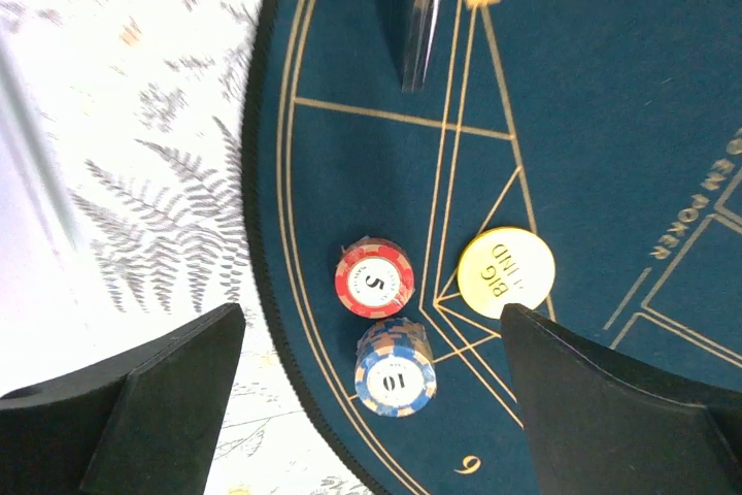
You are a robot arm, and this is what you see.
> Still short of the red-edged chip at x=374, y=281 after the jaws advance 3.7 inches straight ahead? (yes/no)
no
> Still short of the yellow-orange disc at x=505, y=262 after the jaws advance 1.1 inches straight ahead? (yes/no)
yes
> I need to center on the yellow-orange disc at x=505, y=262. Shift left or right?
right
